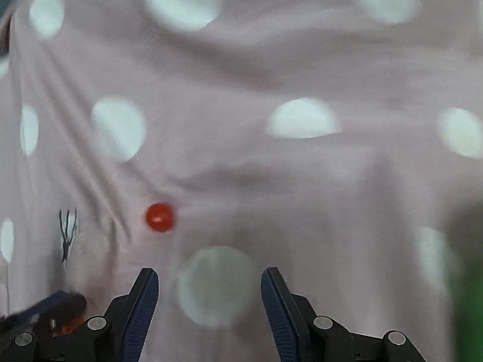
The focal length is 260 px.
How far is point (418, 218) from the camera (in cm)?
13.7
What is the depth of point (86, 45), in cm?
22.3
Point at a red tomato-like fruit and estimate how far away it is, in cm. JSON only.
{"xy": [160, 216], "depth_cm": 24.0}
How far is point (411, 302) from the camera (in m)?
0.115
